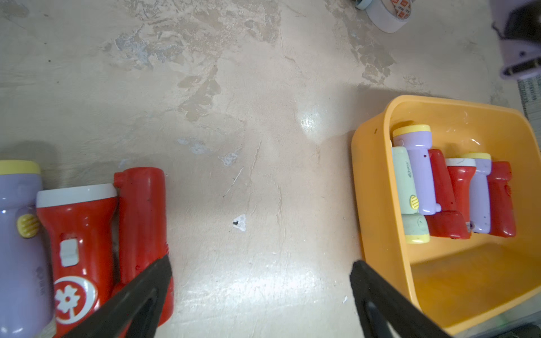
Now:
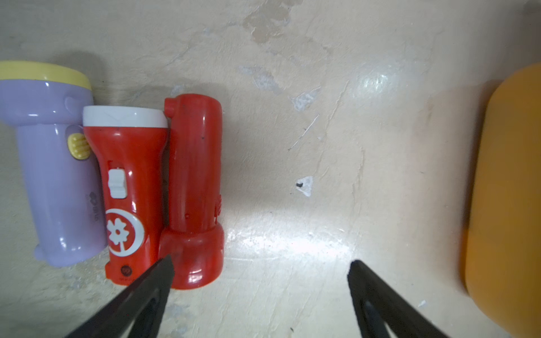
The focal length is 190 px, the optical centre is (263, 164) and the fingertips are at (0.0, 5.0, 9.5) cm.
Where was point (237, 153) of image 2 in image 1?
[181, 206]
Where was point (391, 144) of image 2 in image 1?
[298, 180]
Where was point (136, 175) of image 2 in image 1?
[86, 242]
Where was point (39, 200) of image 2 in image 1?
out of view
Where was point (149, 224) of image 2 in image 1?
[100, 284]
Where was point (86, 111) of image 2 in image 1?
[40, 195]
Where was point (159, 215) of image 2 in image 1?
[109, 274]
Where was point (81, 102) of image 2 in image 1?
[33, 187]
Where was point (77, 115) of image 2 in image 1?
[29, 199]
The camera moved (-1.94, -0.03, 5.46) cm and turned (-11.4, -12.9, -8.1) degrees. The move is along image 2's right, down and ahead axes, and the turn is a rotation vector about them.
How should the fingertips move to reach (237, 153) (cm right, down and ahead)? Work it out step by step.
Same point in image 1: (181, 206)
Lens distortion: small
With the camera's turn undone = (181, 206) rotated by (11.4, 12.9, 8.1) degrees = (227, 158)
Parallax in x = 227 - 237 = -10 px
Pixels from centre = 227 - 263 = -36 px
Depth = (focal length * move right - pixels from centre * move ahead) / parallax = (190 * (-1.94) - (-36) * 5.46) / (-10) = (-368.6 - (-196.56)) / (-10) = -172.04 / (-10) = 17.2 cm
Right of the camera = (x - centre x) * depth / focal length = (237 - 263) * 17.2 / 190 = -2.4 cm
Down from the camera = (y - centre y) * depth / focal length = (153 - 164) * 17.2 / 190 = -1.0 cm
From the fingertips = (right, down, depth) - fingertips = (-2.4, -1.0, 17.2) - (0.0, 5.0, 9.5) = (-2.4, -6.0, 7.7) cm
Between the fingers? no
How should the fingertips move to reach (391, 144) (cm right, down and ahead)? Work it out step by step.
Same point in image 1: (298, 180)
Lens distortion: small
With the camera's turn undone = (298, 180) rotated by (11.4, 12.9, 8.1) degrees = (345, 150)
Parallax in x = 345 - 391 = -46 px
Pixels from centre = 345 - 263 = 82 px
Depth = (focal length * move right - pixels from centre * move ahead) / parallax = (190 * (-1.94) - 82 * 5.46) / (-46) = (-368.6 - 447.72) / (-46) = -816.32 / (-46) = 17.7 cm
Right of the camera = (x - centre x) * depth / focal length = (391 - 263) * 17.7 / 190 = 11.9 cm
Down from the camera = (y - centre y) * depth / focal length = (144 - 164) * 17.7 / 190 = -1.9 cm
From the fingertips = (right, down, depth) - fingertips = (11.9, -1.9, 17.7) - (0.0, 5.0, 9.5) = (11.9, -6.9, 8.2) cm
Between the fingers? no
